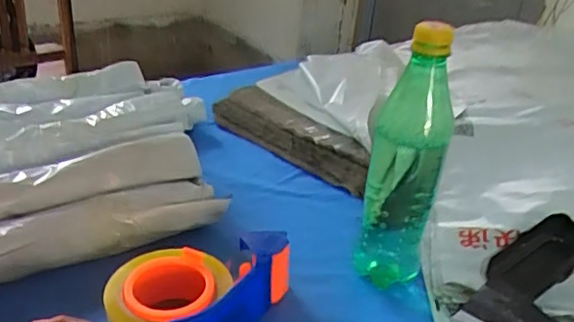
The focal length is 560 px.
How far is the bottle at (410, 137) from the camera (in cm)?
48.1
